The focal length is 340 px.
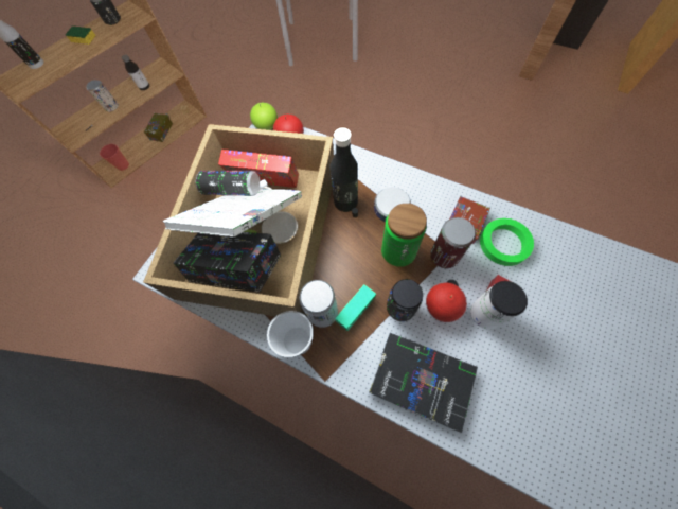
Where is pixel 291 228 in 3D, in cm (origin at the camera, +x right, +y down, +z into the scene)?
(-11.2, -6.2, 81.6)

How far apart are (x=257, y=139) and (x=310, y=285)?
400mm

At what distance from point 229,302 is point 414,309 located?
0.368 m

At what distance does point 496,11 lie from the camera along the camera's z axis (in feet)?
7.001

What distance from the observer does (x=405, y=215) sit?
0.651m

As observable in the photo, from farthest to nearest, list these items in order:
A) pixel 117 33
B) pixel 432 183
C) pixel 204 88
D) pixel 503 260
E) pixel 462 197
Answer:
pixel 204 88 → pixel 117 33 → pixel 432 183 → pixel 462 197 → pixel 503 260

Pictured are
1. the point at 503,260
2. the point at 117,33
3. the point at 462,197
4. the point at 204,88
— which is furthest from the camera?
the point at 204,88

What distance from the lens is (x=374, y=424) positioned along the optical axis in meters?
1.245

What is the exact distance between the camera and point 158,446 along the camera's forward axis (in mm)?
550

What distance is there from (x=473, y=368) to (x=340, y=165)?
18.65 inches

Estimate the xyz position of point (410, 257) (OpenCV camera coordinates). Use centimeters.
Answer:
(15.2, 0.6, 72.5)

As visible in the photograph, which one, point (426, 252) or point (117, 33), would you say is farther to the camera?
point (117, 33)

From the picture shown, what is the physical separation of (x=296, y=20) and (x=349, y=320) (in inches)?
87.75

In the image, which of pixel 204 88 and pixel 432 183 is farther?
pixel 204 88

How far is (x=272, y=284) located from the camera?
2.517ft

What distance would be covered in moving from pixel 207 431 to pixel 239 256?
0.424 metres

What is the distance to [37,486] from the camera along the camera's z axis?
12.77 inches

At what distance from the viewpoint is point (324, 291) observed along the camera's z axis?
2.070 ft

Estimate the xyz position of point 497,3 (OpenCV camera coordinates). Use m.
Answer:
(1.002, -1.585, 2.162)

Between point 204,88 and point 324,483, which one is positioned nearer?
point 324,483

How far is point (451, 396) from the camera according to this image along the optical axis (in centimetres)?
64.0

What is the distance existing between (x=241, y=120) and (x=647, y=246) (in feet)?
6.659

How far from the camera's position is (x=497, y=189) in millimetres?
1618
